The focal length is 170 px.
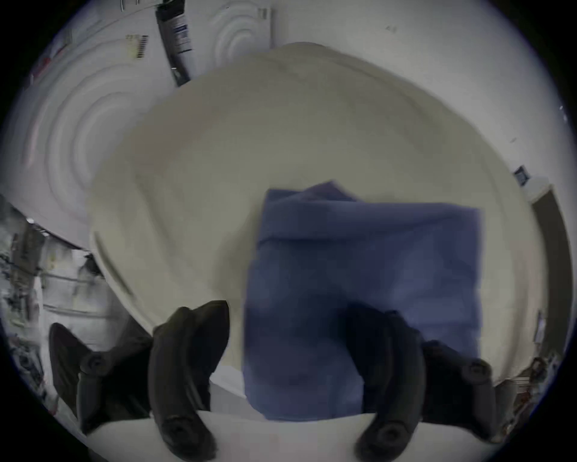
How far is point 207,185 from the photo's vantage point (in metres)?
0.186

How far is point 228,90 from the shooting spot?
24.9 centimetres

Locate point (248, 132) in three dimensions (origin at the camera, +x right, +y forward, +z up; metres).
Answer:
(-0.056, 0.207, 0.138)

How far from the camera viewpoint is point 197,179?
0.188 m

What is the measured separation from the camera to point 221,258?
0.171 metres

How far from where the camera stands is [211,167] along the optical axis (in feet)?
0.628

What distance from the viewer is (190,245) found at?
0.173 m

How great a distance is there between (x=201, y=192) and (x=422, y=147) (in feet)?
1.147

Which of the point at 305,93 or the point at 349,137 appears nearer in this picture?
the point at 349,137

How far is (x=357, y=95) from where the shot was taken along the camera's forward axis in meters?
0.258

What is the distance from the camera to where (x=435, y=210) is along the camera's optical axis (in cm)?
15.7

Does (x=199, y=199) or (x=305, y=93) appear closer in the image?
(x=199, y=199)

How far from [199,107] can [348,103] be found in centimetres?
27.3

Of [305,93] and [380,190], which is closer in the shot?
[380,190]

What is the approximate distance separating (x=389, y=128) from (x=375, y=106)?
0.246ft

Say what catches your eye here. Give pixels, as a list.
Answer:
- shirt [368, 266]

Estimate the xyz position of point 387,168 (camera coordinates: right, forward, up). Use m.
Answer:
(0.126, 0.185, 0.081)

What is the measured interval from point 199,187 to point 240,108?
6.15 inches
